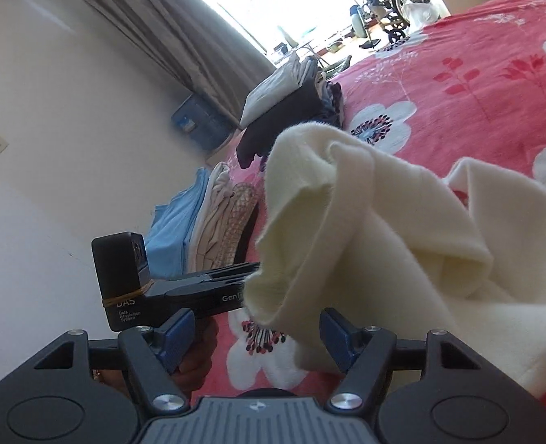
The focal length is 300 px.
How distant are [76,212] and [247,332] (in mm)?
1223

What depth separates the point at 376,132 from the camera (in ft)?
2.005

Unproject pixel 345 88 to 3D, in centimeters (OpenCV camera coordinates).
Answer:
(22.5, -41.2, 86.0)

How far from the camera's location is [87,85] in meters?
1.493

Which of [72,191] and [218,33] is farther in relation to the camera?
[218,33]

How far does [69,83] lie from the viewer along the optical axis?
1389 millimetres

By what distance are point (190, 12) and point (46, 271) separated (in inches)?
66.13

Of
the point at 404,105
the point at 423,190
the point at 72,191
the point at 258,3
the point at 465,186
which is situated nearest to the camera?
the point at 423,190

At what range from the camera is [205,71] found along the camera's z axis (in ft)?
6.060

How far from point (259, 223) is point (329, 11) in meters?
3.192

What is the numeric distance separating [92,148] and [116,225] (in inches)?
18.50

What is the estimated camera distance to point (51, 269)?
3.552ft

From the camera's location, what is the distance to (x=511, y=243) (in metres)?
0.251

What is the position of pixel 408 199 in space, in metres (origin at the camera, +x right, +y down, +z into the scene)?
(0.110, -0.020, 0.230)

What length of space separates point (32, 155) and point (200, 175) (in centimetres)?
114.8

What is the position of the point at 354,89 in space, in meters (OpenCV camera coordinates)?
(0.240, -0.392, 0.818)

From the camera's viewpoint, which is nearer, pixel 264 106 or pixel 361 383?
pixel 361 383

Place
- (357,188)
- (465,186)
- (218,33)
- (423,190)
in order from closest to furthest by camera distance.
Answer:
1. (357,188)
2. (423,190)
3. (465,186)
4. (218,33)

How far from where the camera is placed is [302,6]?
2.779 m

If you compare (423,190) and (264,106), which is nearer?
(423,190)

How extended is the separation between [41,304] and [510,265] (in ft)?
4.851

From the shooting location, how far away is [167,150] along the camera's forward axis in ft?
6.089

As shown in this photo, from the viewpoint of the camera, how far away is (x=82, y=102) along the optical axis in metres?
1.444
